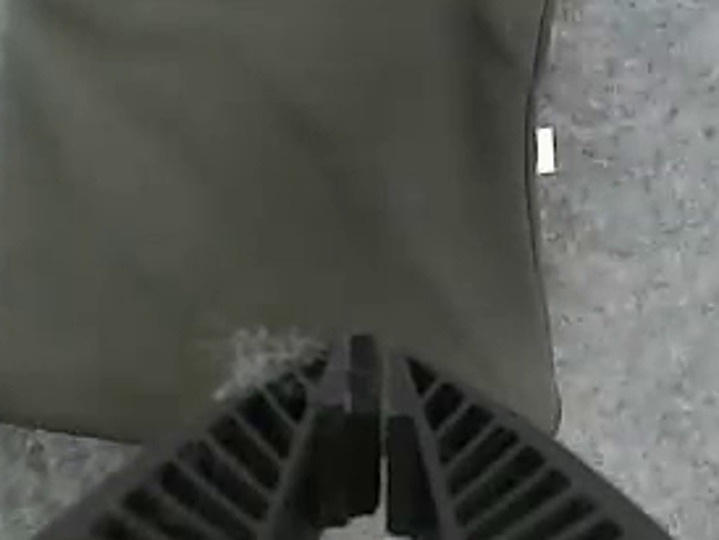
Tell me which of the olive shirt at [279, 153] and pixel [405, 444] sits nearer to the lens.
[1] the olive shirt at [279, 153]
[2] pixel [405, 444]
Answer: 2
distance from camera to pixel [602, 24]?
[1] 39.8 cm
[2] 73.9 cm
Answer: 1
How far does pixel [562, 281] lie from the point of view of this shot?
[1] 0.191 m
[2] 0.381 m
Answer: 2
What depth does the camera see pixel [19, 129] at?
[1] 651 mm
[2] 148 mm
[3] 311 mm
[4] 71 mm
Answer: 3
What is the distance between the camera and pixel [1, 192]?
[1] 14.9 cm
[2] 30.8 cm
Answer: 2
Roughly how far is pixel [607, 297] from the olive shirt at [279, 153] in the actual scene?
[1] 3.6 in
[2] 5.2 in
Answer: 2
